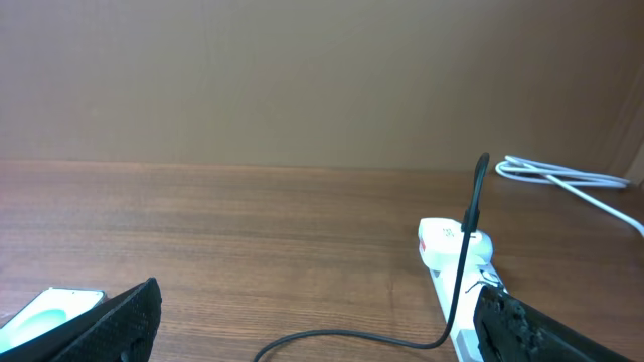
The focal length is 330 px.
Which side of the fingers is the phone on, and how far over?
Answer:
Left: 25.6 cm.
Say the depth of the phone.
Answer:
30.4 cm.
